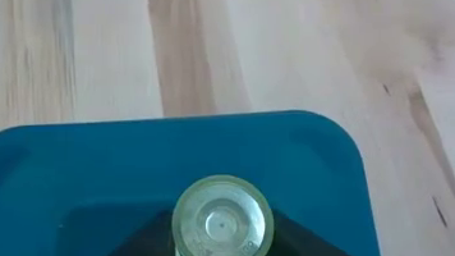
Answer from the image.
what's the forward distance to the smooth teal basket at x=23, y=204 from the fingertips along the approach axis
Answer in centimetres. 4.9 cm.
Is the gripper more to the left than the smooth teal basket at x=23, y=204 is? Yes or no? No.
